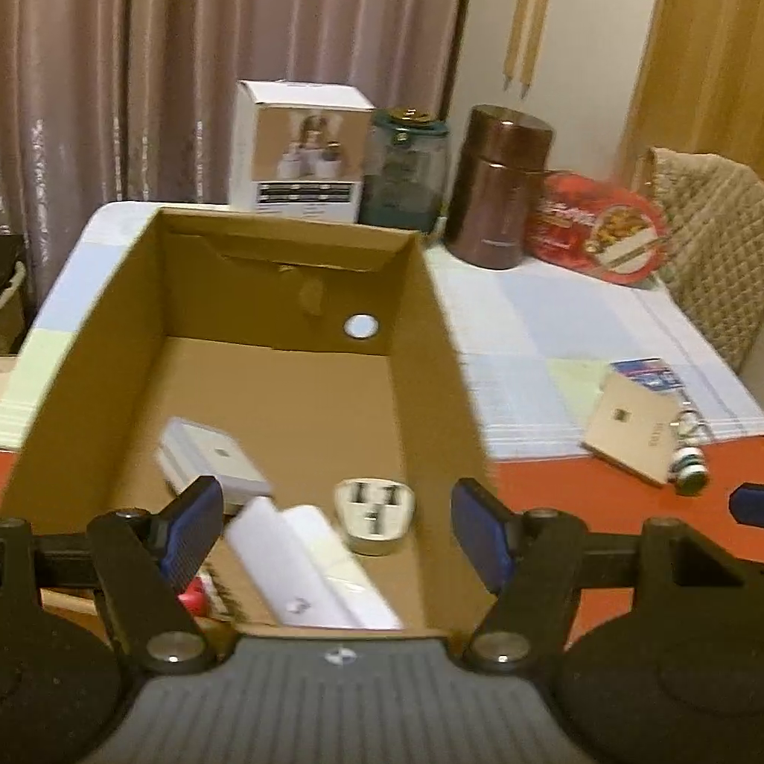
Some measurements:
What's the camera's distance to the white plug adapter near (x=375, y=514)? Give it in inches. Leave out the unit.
13.5
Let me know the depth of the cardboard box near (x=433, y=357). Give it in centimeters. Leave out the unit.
36.0
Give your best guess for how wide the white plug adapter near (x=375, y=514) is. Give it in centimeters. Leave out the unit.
4.9
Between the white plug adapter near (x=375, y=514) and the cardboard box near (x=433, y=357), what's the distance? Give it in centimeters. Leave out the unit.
10.9
